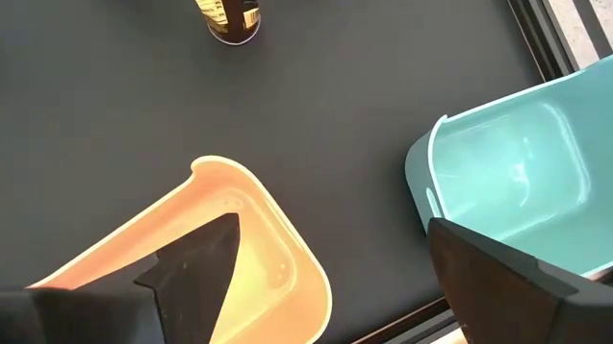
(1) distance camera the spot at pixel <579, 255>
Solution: Maybe 9 inches.
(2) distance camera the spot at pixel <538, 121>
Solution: Maybe 12 inches.
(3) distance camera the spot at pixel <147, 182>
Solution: Maybe 11 inches.
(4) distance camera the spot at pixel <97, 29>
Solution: Maybe 11 inches.
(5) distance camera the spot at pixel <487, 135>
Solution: Maybe 12 inches.
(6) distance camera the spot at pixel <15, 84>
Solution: Maybe 11 inches.
